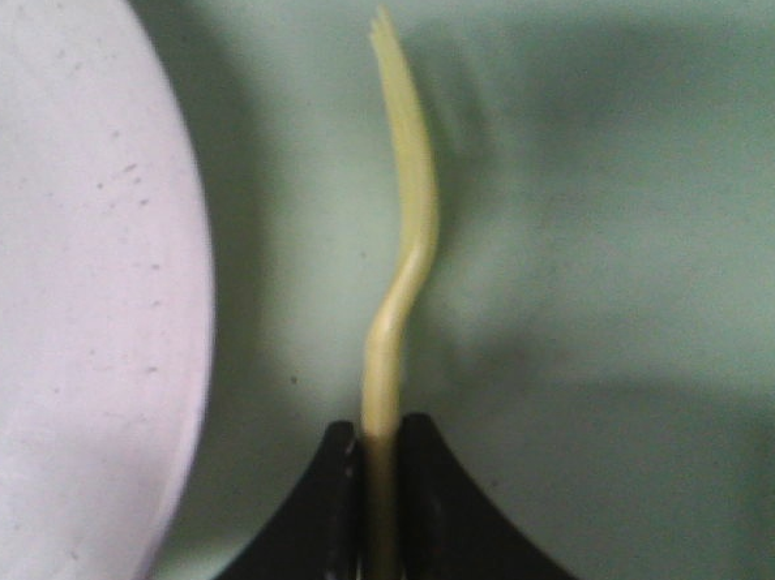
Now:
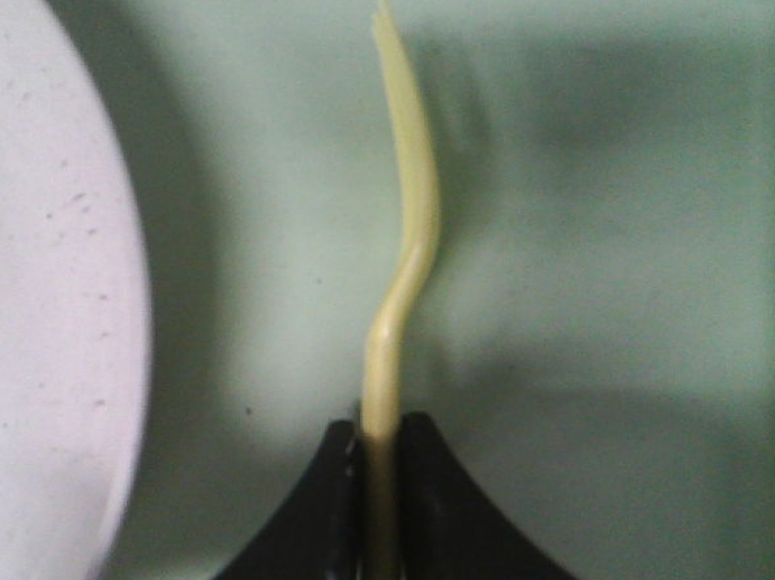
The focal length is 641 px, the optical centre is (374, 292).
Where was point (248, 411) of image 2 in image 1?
[293, 380]
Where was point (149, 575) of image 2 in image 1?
[197, 535]
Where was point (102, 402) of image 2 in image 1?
[154, 368]
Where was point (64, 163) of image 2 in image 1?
[115, 134]
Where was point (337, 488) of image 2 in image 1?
on the gripper
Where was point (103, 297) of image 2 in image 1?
[154, 267]
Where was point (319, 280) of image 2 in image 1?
[363, 254]
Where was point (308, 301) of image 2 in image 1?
[352, 274]
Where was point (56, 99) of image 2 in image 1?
[108, 71]
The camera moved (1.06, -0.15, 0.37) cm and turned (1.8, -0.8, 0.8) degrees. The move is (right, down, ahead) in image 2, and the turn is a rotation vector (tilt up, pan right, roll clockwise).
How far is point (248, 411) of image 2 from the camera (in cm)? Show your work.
Match in image 1: (293, 380)
Lens distortion: small
With the camera's turn undone = (293, 380) rotated by (-1.8, 0.8, -0.8) degrees = (303, 402)
Disparity in x = 303 − 248 = 55 px
Pixels from centre = 303 − 374 = -71 px
Depth = (focal length × move right − pixels from centre × move ahead) / disparity = (641 × 1.06 − (-71) × 0.37) / 55 = (679.46 − (-26.27)) / 55 = 705.73 / 55 = 12.8 cm
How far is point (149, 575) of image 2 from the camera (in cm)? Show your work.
Match in image 1: (197, 535)
Lens distortion: small
With the camera's turn undone = (197, 535) rotated by (-1.8, 0.8, -0.8) degrees = (208, 560)
Disparity in x = 208 − 149 = 59 px
Pixels from centre = 208 − 374 = -166 px
Depth = (focal length × move right − pixels from centre × move ahead) / disparity = (641 × 1.06 − (-166) × 0.37) / 59 = (679.46 − (-61.42)) / 59 = 740.88 / 59 = 12.6 cm
